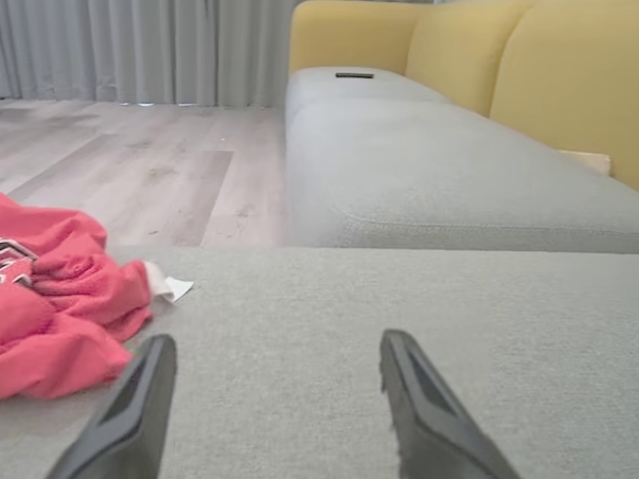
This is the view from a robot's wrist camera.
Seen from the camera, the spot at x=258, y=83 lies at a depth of 385cm.
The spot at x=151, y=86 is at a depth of 378cm.
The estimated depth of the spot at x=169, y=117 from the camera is 330cm.
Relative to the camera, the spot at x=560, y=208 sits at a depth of 78cm.
